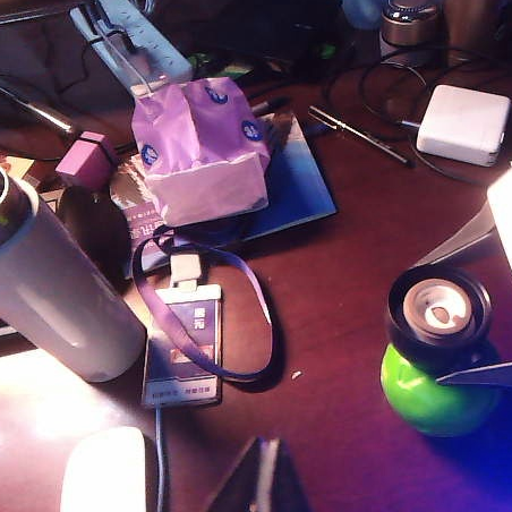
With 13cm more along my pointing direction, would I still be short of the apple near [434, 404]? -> yes
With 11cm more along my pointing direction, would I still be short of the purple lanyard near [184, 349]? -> yes
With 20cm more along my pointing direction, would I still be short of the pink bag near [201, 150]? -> yes
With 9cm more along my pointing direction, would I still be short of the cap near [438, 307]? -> yes
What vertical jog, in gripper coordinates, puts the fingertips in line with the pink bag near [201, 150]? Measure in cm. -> The up/down move of the end effector in its own frame that lines it up with the pink bag near [201, 150] is 6cm down.
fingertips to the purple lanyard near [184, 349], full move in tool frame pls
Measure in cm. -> It's 10cm to the left, 20cm down and 26cm forward.
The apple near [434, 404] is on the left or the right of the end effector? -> Right, as far as I can tell.
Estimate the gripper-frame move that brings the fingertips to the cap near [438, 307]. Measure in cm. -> The hand-frame displacement from the fingertips to the cap near [438, 307] is 8cm to the right, 11cm down and 20cm forward.
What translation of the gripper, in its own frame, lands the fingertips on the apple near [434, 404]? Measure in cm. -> The hand-frame displacement from the fingertips to the apple near [434, 404] is 8cm to the right, 17cm down and 17cm forward.
